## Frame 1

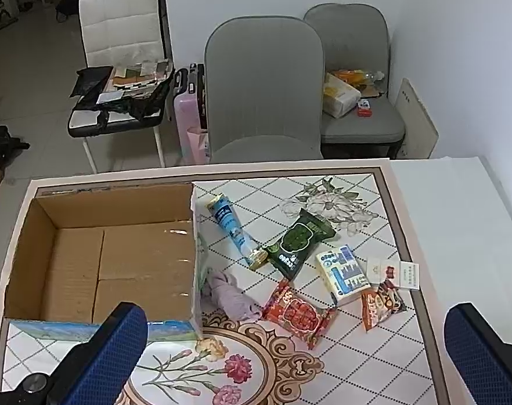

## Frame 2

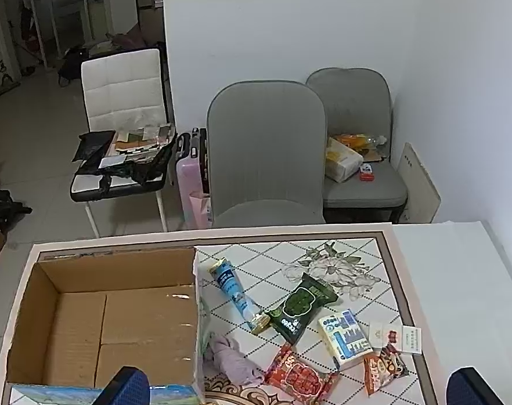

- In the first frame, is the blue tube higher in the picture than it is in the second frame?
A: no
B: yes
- B
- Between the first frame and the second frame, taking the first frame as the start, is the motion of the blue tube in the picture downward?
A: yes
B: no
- A
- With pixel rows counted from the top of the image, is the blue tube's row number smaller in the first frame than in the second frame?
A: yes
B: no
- A
